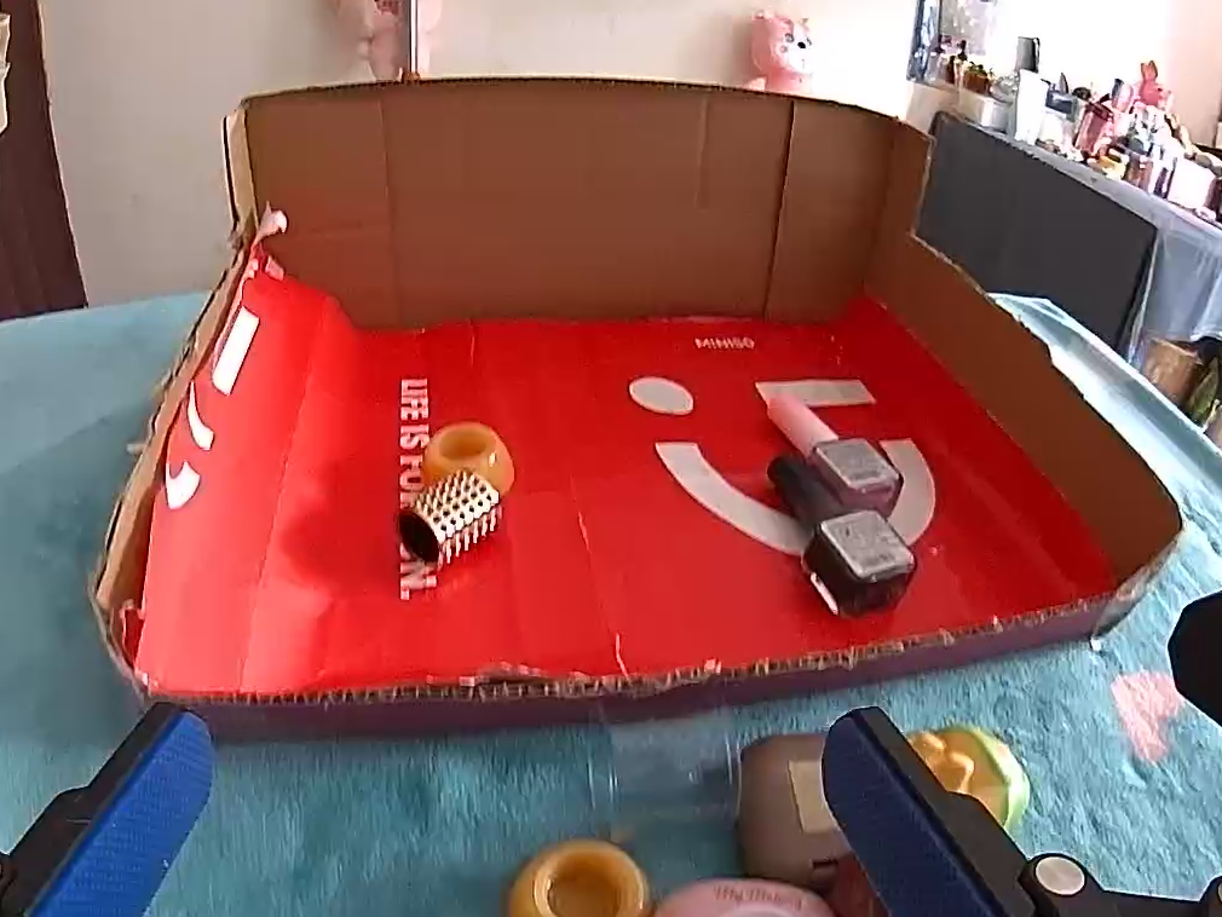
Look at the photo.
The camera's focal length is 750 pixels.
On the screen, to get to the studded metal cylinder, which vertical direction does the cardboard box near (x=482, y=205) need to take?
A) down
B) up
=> A)
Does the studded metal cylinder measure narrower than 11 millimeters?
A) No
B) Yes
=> A)
